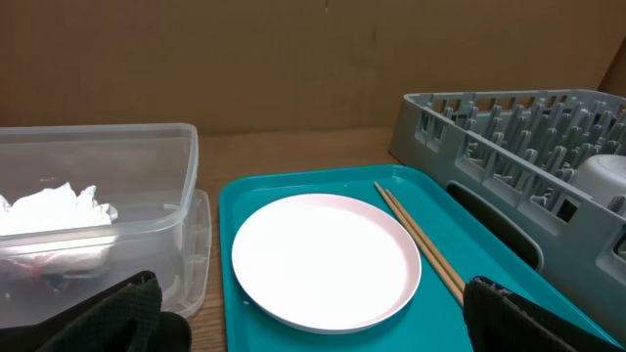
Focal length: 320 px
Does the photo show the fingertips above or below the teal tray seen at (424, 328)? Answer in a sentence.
In the photo, the fingertips are above the teal tray seen at (424, 328).
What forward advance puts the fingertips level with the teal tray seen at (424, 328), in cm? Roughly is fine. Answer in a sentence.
Ignoring sideways offset, the teal tray seen at (424, 328) is ahead of the fingertips along the approach axis by 12 centimetres.
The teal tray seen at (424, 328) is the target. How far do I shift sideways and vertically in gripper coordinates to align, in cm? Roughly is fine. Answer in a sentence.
Move the gripper 10 centimetres to the right and 16 centimetres down.
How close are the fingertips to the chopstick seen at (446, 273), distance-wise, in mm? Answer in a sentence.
The distance separating the chopstick seen at (446, 273) from the fingertips is 273 millimetres.
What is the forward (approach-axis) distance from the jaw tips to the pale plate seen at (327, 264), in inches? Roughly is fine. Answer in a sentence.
Along the gripper's pointing direction, the pale plate seen at (327, 264) lies ahead of the fingertips by 7 inches.
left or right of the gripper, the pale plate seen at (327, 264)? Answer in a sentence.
To line up with the pale plate seen at (327, 264), the gripper must shift right.
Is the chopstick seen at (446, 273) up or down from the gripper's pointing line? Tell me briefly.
It's down in the gripper's frame.
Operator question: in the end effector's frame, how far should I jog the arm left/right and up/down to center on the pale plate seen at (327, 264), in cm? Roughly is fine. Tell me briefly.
Go 1 centimetre to the right and 15 centimetres down.
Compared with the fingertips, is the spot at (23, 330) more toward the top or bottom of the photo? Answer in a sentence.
The spot at (23, 330) is nearer the bottom of the photo than the fingertips.
